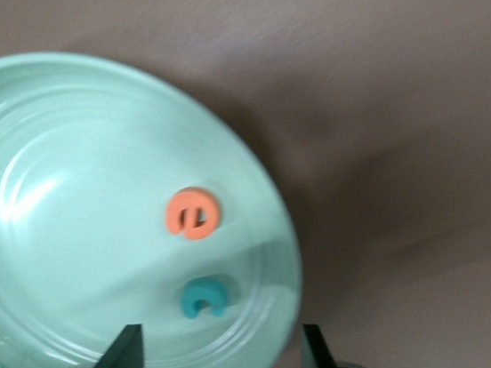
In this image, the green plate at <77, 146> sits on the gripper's left.
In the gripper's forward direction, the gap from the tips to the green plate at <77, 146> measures 0.3 in.
